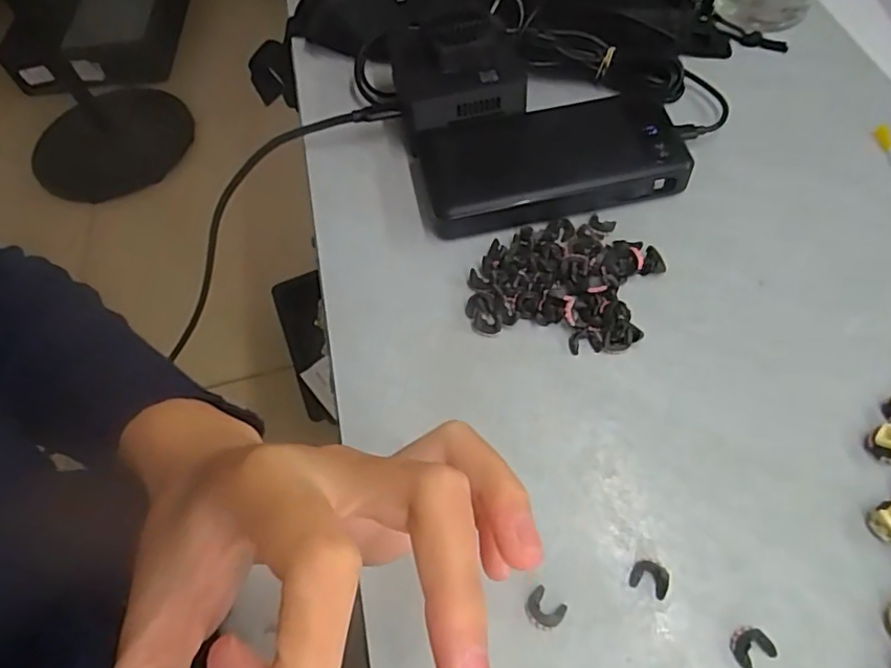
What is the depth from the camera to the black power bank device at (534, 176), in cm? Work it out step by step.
Opposite edges: (417, 193), (685, 142)
True span across the view ≈ 16.7 cm
Span in pixels = √((685 − 417)² + (193 − 142)²) = 273 px
Focal length ≈ 610 px
Depth = focal length × true span / span in pixels = 610 × 16.7 / 273 = 37.3 cm
